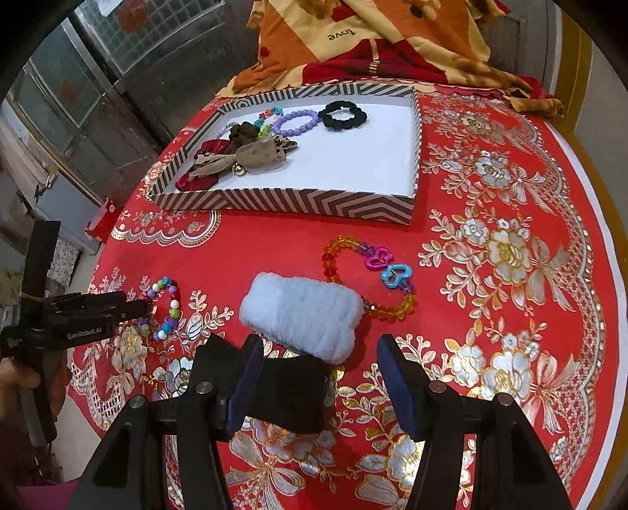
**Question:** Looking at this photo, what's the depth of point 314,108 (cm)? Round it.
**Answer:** about 31 centimetres

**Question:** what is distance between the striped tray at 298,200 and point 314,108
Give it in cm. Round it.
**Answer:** about 22 centimetres

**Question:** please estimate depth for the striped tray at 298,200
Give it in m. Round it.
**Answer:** about 0.20 metres

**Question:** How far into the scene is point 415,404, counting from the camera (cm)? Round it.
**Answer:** about 7 centimetres

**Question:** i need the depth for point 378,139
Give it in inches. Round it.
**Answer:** about 10 inches

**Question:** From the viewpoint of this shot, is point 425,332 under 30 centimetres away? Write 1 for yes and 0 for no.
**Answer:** 1

